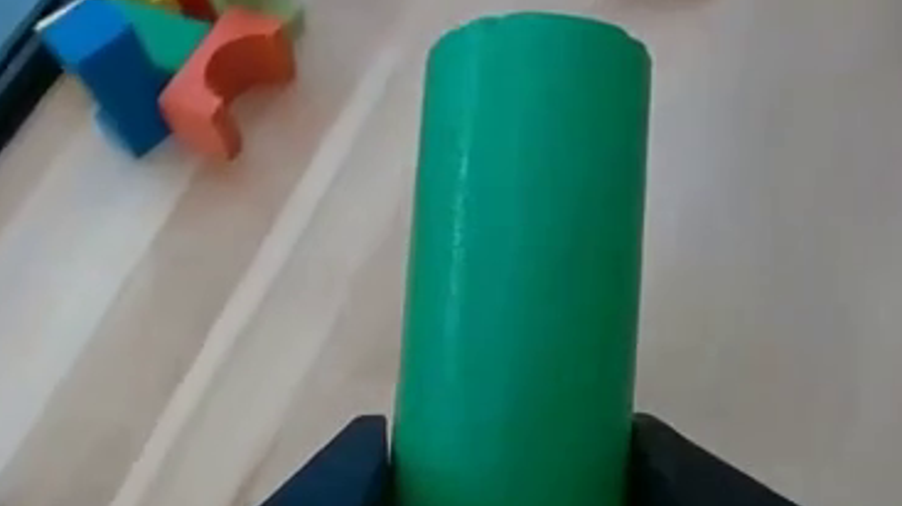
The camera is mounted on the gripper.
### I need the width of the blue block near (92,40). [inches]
roughly 1.1 inches

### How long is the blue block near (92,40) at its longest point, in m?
roughly 0.064 metres

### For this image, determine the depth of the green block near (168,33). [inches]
roughly 14.0 inches

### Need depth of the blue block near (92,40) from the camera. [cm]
roughly 31.6 centimetres

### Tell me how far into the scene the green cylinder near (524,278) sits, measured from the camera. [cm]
roughly 9.1 centimetres

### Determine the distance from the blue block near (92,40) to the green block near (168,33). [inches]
roughly 1.8 inches

